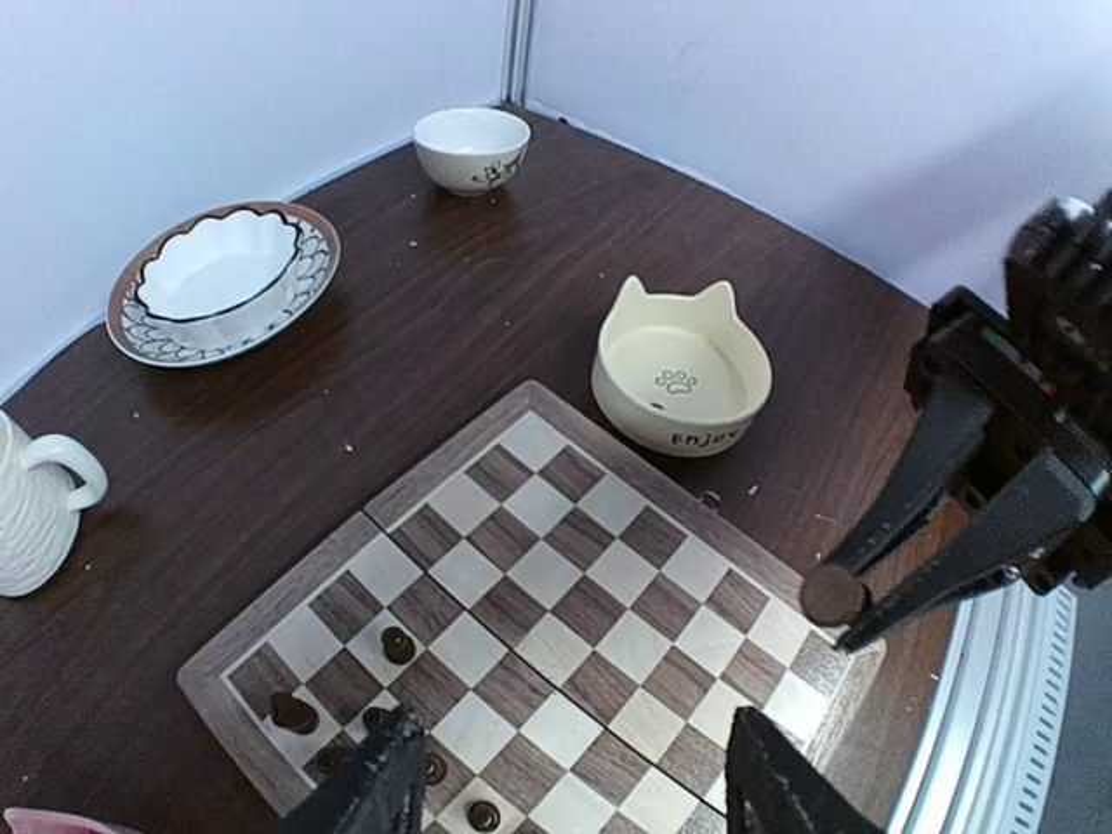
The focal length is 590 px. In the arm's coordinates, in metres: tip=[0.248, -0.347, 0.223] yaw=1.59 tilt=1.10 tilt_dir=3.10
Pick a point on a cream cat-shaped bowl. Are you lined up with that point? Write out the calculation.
Cream cat-shaped bowl: at (681, 377)
Where the gripper would land if lowered vertically: (525, 794)
Offset right in the image ~ 0.101 m
Offset up in the image ~ 0.283 m
Image right, in the arm's axes = (cos(yaw), sin(yaw)) = (cos(1.59), sin(1.59)) = (-0.019, 1.000)
Image up, in the arm's axes = (-sin(yaw), cos(yaw)) = (-1.000, -0.019)
Move = offset right * image right + offset up * image up = 0.101 * (-0.019, 1.000) + 0.283 * (-1.000, -0.019) = (-0.285, 0.096) m
Target = tip + move = (0.248, -0.347) + (-0.285, 0.096) = (-0.037, -0.251) m
Distance to move = sqrt((-0.285)**2 + 0.096**2) = 0.301 m
Lined up (within 0.02 m)? 0.301 >= 0.02, so no
